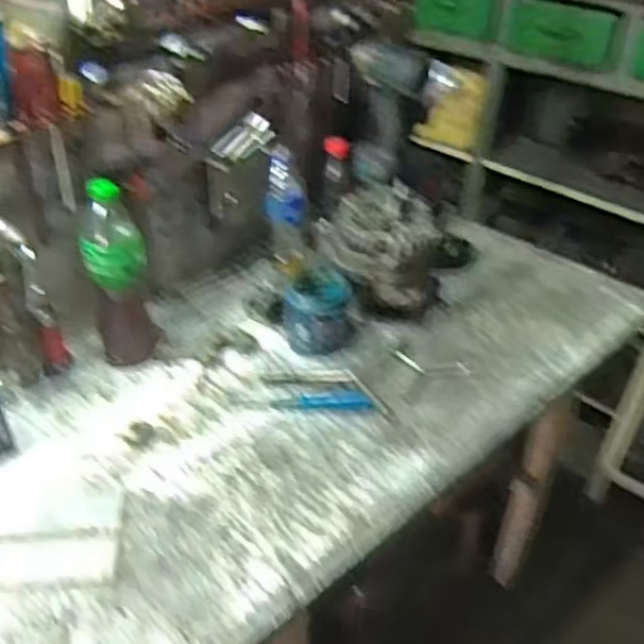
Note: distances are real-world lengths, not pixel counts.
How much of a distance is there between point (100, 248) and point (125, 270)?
0.165 ft

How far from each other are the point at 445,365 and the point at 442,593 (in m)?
0.744

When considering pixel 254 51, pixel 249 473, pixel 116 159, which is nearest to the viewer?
pixel 249 473

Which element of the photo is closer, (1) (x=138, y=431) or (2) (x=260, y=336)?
(1) (x=138, y=431)

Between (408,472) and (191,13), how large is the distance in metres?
0.691

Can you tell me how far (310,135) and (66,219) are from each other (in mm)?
494

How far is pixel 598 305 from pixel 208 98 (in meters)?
0.715

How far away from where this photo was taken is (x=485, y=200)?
241.0cm

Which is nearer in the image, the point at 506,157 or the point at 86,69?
the point at 86,69

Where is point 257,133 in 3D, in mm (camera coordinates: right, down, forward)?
(-104, -281, 1182)

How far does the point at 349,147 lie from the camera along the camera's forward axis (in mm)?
1334

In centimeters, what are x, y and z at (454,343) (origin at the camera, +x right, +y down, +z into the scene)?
(20.2, 4.0, 119.6)

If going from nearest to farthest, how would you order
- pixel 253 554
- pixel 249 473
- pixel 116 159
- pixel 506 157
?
pixel 253 554, pixel 249 473, pixel 116 159, pixel 506 157

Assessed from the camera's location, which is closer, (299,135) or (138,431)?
(138,431)

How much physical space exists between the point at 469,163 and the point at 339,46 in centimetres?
114.8

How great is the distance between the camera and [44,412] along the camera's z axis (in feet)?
3.368

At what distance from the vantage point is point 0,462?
93.3cm

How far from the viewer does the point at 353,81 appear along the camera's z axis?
4.439ft

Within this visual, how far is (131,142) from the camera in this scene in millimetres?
1064

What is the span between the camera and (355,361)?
113.4 centimetres

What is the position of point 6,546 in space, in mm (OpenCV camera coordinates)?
(-371, 263, 815)

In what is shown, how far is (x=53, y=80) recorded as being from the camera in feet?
3.059

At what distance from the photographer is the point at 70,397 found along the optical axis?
1062mm
